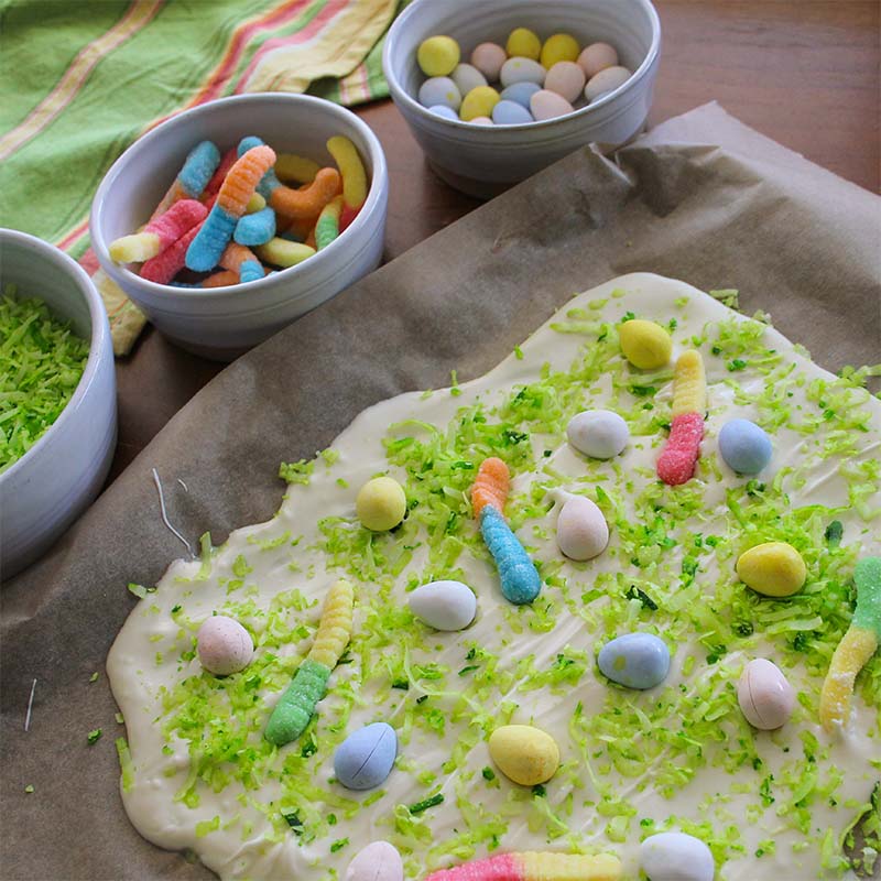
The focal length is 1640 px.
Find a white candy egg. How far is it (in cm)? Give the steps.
Position in the image: (764, 695)
Endpoints: (754, 659), (774, 727)
Size in pixels = sqrt((774 - 754)**2 + (727 - 659)**2) = 71 px
True size ~ 2.2 cm
Distance = focal length * true size / size in pixels = 1640 * 2.2 / 71 = 50.8 cm
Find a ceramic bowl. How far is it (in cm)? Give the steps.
Position in the image: (270, 293)
Endpoints: (122, 289), (376, 139)
Size in pixels = sqrt((376 - 122)**2 + (289 - 139)**2) = 295 px
True size ~ 11.4 cm
Distance = focal length * true size / size in pixels = 1640 * 11.4 / 295 = 63.4 cm
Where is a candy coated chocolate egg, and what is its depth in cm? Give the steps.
Position in the image: (366, 757)
Endpoints: (343, 784), (391, 727)
Size in pixels = sqrt((391 - 343)**2 + (784 - 727)**2) = 75 px
True size ~ 2.4 cm
Distance = focal length * true size / size in pixels = 1640 * 2.4 / 75 = 52.5 cm
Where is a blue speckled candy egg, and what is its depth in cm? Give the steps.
Position in the image: (635, 660)
Endpoints: (598, 659), (669, 662)
Size in pixels = sqrt((669 - 598)**2 + (662 - 659)**2) = 71 px
True size ~ 2.3 cm
Distance = focal length * true size / size in pixels = 1640 * 2.3 / 71 = 53.1 cm
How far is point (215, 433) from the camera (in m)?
0.604
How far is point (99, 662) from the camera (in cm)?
56.1
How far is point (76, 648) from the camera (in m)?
0.561
